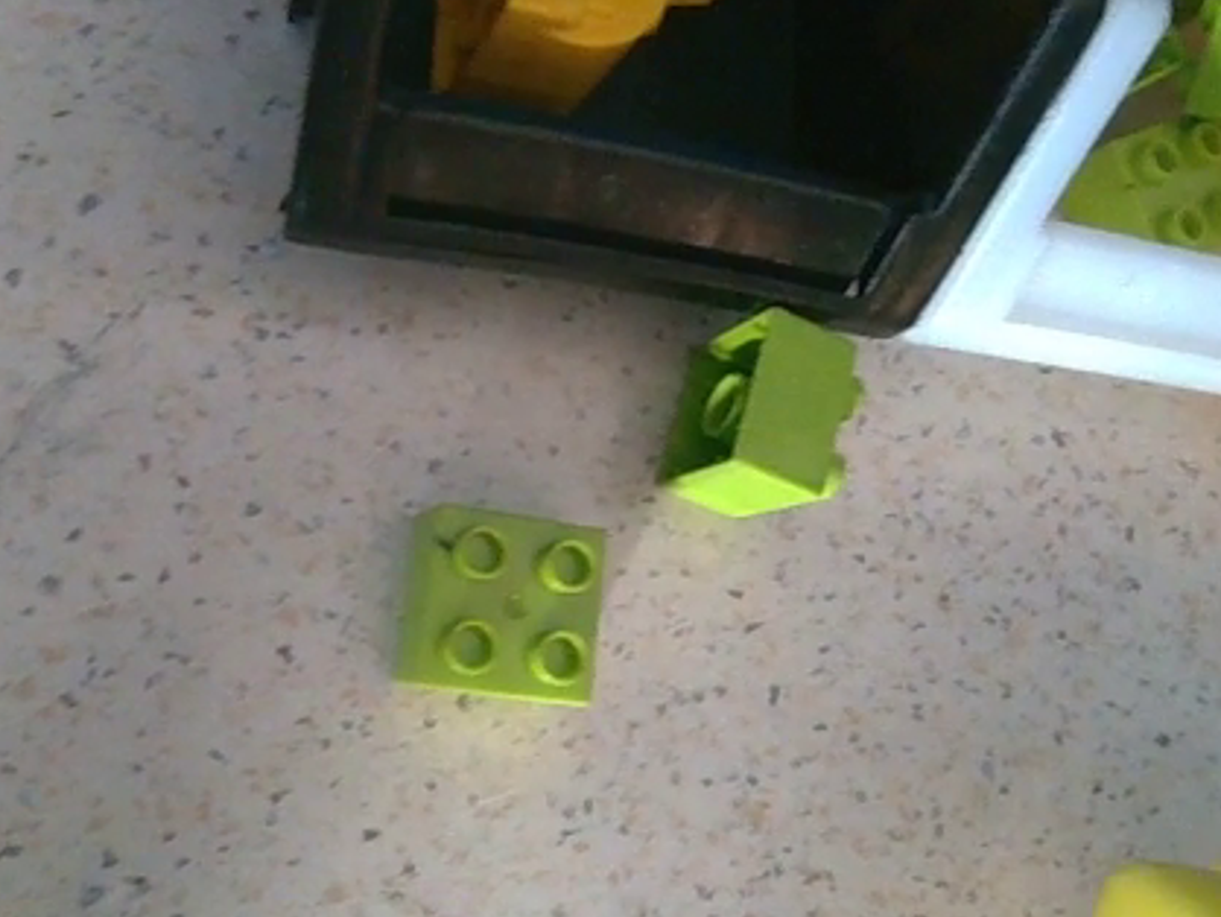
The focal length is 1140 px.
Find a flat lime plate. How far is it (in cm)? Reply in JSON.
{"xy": [509, 603], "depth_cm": 19.6}
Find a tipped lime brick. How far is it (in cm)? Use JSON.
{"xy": [763, 416], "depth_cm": 20.3}
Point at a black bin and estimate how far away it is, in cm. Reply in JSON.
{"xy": [594, 226], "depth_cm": 19.3}
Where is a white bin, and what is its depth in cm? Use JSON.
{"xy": [1152, 313], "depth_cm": 22.6}
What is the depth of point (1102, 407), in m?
0.269
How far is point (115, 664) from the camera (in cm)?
19.3
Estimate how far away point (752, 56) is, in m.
0.246
